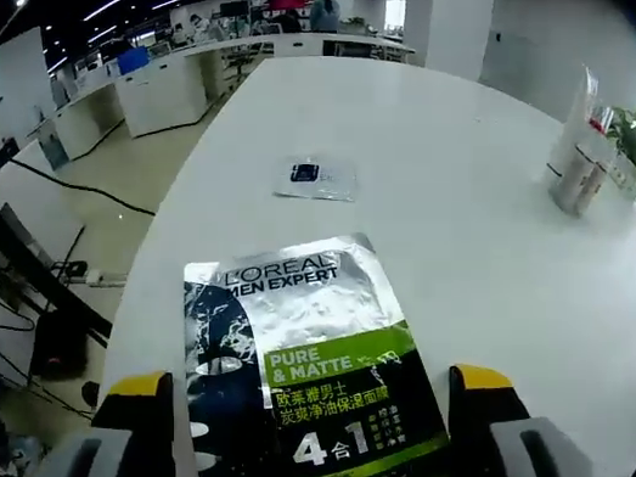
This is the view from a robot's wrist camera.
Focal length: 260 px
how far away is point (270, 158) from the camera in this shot 0.229 metres
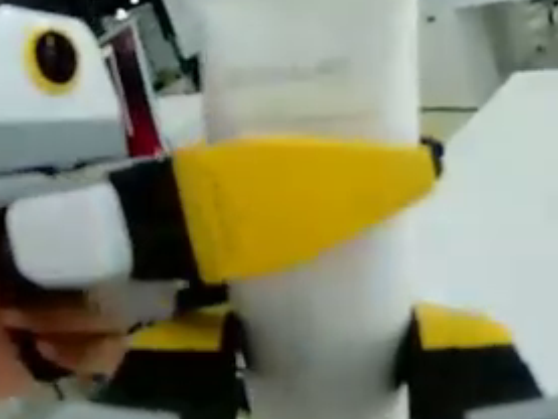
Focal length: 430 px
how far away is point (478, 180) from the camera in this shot 0.635 metres
